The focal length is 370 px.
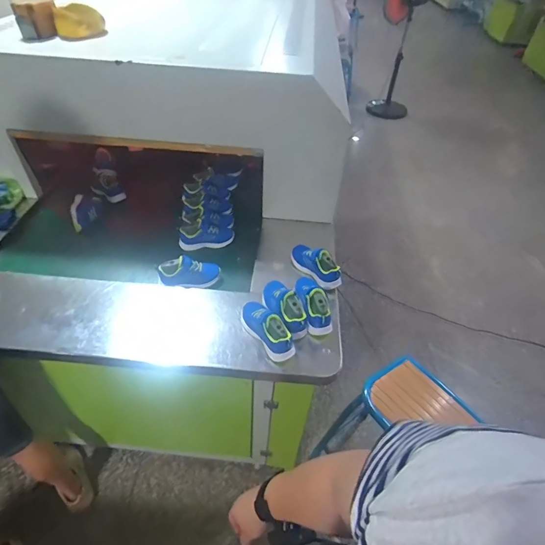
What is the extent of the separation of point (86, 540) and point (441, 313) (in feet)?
5.641

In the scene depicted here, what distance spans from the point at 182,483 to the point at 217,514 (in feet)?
0.520

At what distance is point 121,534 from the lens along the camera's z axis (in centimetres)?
119.7

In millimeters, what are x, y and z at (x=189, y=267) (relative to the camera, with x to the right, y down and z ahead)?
(-229, -14, 1030)

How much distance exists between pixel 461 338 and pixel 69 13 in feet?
6.391

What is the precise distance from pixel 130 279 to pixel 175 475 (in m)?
0.738

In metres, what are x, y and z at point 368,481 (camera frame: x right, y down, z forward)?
(0.079, 0.171, 0.304)

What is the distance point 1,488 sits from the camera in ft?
4.170

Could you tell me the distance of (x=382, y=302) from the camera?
6.090ft

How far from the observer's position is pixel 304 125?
1.057 m

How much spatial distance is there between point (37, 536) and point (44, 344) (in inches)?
30.20

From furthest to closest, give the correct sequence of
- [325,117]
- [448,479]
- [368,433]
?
[368,433]
[325,117]
[448,479]

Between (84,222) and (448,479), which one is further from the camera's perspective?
(84,222)

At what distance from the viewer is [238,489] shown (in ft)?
4.322

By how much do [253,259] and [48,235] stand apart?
2.182ft

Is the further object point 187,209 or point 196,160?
point 196,160

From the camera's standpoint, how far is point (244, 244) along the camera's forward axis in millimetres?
1204

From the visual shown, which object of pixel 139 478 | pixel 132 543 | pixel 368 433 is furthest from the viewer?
pixel 368 433

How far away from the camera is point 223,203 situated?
1326 mm

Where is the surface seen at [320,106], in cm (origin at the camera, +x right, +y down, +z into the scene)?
(13.0, -45.1, 100.8)

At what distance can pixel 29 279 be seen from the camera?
107.3 centimetres

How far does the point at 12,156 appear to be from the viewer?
1175mm
